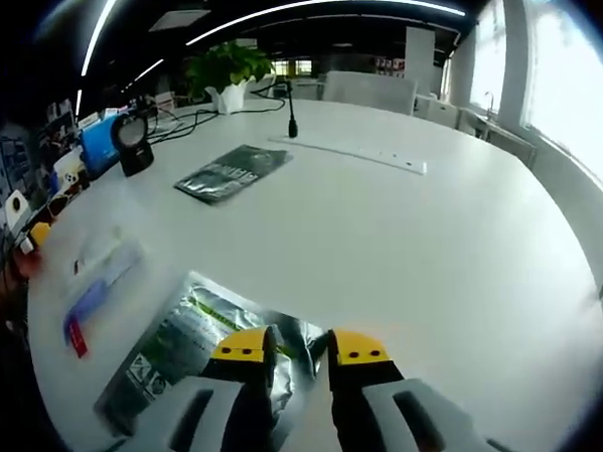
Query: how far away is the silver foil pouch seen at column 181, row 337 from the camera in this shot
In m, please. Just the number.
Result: 0.112
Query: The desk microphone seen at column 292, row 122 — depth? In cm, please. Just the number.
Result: 37.9
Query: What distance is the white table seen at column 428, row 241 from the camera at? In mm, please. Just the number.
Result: 182
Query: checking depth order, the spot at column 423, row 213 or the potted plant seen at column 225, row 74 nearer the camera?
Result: spot at column 423, row 213
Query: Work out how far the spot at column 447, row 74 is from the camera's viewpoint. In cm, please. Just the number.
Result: 325.6
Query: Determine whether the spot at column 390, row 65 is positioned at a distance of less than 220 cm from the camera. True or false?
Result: false
